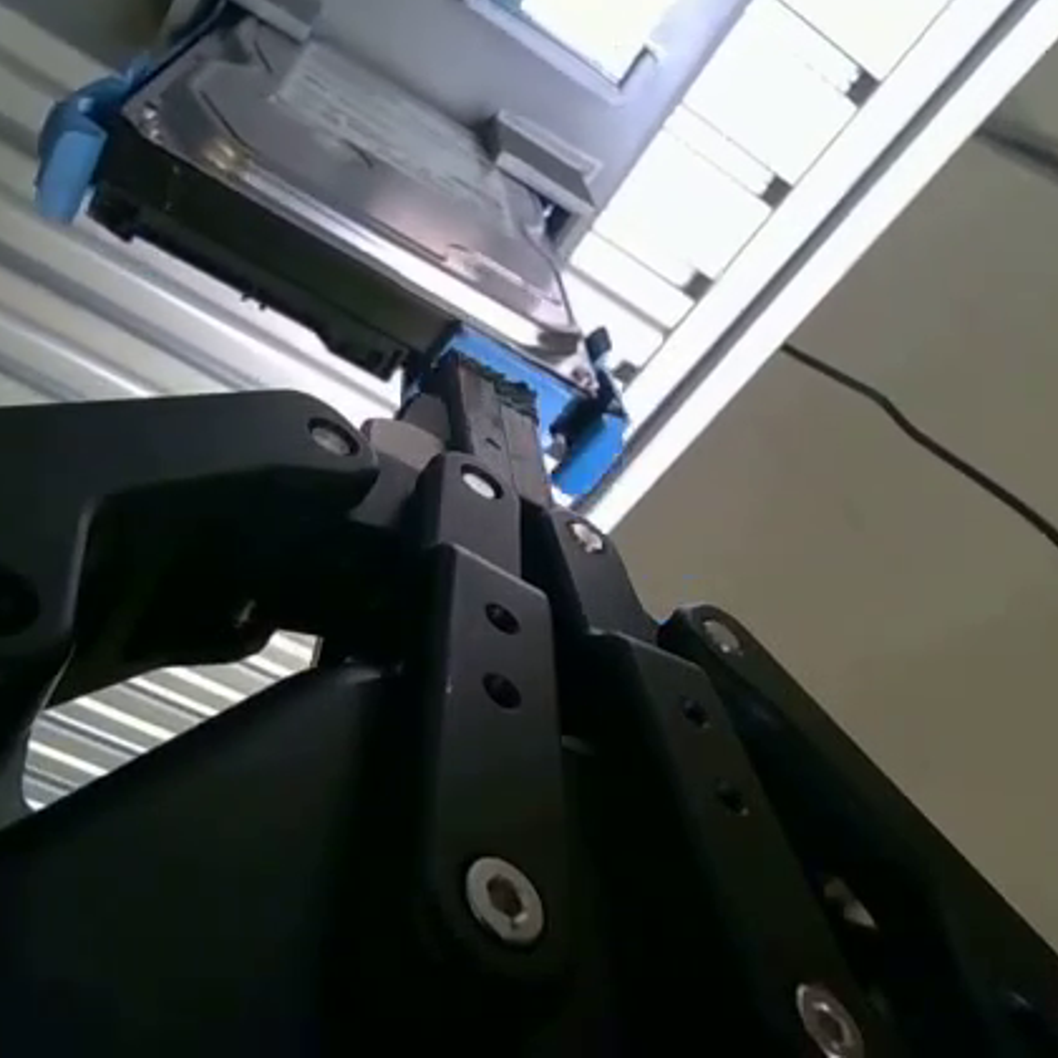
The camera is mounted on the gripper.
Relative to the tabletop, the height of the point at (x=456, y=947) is 11.4 inches.
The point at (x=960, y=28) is 0.0 inches above the tabletop.
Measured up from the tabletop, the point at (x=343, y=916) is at 11.2 inches.
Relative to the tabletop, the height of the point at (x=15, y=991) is 11.6 inches.
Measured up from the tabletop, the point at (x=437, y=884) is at 11.2 inches.
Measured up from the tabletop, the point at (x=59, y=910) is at 11.4 inches.
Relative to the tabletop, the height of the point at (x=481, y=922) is 11.3 inches.
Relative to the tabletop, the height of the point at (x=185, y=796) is 10.9 inches.
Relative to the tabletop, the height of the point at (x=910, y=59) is 0.0 inches.
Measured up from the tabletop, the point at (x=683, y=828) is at 10.8 inches.
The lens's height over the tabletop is 12.7 inches.
